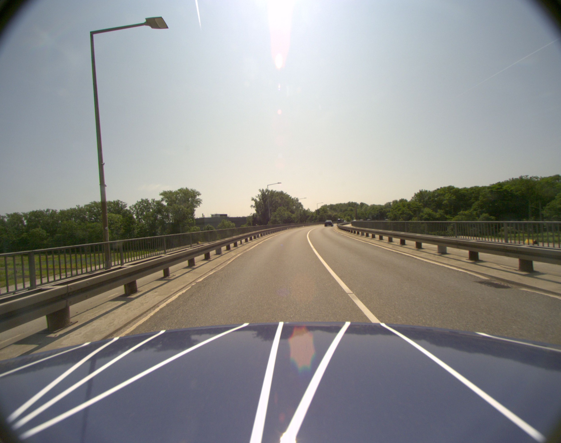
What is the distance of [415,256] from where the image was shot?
8102 millimetres

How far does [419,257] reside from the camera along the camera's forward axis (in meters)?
7.83

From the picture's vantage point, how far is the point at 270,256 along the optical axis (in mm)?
9569

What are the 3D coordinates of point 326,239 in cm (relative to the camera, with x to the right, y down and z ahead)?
(378, 136, 1662)

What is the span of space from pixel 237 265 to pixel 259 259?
4.20ft

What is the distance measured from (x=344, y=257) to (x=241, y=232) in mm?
15152

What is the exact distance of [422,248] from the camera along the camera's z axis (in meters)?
9.42

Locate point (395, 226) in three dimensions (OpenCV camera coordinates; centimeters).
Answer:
(951, 21, 1651)

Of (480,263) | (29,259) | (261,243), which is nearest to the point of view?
(29,259)

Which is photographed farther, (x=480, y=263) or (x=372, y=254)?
(x=372, y=254)

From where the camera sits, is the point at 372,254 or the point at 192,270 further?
the point at 372,254

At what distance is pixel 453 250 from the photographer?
652 centimetres

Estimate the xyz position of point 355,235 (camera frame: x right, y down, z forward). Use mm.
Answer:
(6872, 1095, 18395)

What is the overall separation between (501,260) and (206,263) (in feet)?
30.0

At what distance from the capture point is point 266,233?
22.6 metres

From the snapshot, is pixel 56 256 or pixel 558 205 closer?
pixel 56 256

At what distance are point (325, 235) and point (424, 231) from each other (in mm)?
10257

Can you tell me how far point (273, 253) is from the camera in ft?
33.2

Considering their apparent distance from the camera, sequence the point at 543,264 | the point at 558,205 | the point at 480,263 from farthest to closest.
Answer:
the point at 558,205 > the point at 480,263 > the point at 543,264

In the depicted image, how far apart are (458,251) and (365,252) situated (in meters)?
3.79

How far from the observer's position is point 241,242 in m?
13.4

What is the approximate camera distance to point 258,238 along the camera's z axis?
1864cm

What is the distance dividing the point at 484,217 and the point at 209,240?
339ft
